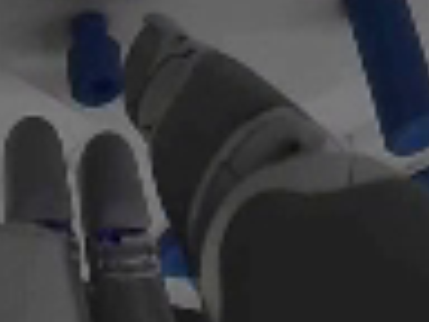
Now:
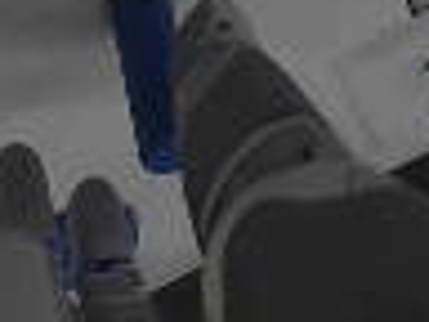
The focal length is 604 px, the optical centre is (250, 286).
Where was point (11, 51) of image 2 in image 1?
[232, 27]
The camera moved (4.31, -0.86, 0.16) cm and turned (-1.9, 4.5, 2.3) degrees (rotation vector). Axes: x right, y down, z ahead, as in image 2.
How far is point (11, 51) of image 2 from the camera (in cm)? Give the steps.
Same point in image 1: (232, 27)
Lens distortion: too large to triangulate
Depth ≈ 14.4 cm
